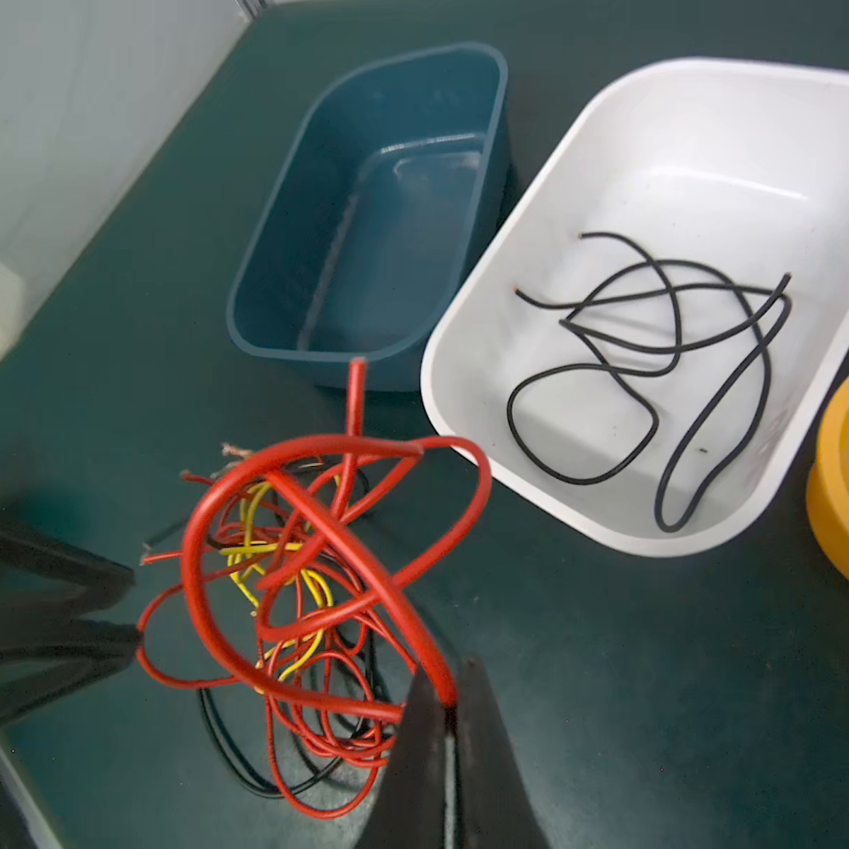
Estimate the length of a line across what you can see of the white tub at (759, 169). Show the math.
Physical size ≈ 16.5 cm
Edge pixels: (524, 196), (839, 362)
Size in the image = sqrt((839 - 524)^2 + (362 - 196)^2) = 356 px
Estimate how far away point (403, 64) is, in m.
0.362
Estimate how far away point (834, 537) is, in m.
0.184
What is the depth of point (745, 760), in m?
0.196
